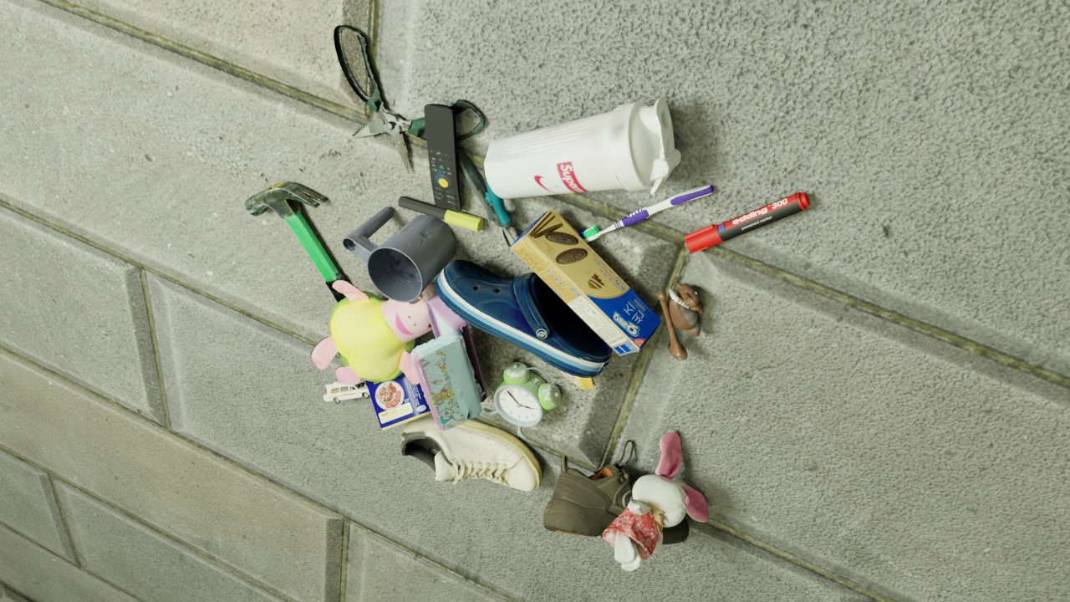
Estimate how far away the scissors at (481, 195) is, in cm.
97.8
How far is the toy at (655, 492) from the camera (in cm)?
106.2
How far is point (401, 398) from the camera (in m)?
1.18
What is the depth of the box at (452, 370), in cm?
108.3
